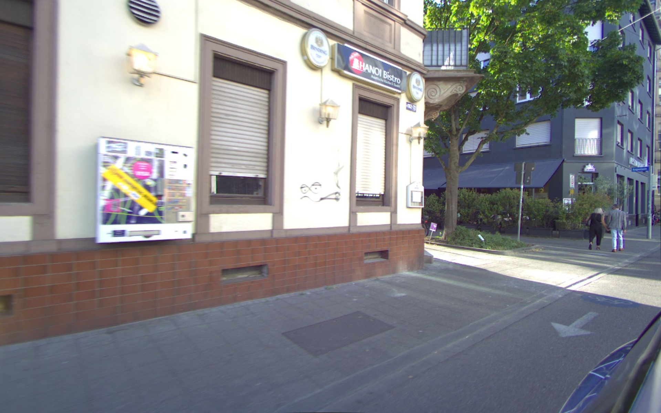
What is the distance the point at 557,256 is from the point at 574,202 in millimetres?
7888

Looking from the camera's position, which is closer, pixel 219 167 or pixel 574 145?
pixel 219 167

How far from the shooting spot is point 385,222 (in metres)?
6.77

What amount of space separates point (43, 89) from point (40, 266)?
168cm

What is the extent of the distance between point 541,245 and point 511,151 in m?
11.8

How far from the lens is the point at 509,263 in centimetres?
839

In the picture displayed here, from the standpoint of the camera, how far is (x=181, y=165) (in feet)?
12.7

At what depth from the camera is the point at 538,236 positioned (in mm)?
16653

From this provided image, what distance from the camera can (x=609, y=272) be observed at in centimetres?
779

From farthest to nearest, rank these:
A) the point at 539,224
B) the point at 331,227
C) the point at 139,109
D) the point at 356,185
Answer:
the point at 539,224 > the point at 356,185 > the point at 331,227 > the point at 139,109

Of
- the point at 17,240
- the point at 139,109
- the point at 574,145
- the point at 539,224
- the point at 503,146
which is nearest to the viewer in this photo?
the point at 17,240

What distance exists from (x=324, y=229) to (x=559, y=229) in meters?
16.5

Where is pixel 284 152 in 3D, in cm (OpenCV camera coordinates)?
(-64, -74, 522)

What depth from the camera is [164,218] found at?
3.78m

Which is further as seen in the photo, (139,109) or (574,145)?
(574,145)

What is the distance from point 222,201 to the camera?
189 inches

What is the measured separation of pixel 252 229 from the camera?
16.1ft

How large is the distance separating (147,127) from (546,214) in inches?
726

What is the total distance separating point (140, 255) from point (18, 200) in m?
1.24

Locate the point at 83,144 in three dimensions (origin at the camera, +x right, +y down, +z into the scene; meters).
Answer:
(-2.60, -0.60, 3.66)

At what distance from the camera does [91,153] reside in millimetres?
3545

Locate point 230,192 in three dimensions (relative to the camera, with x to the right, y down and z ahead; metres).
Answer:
(-1.38, -0.13, 4.92)

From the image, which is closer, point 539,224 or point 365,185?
point 365,185
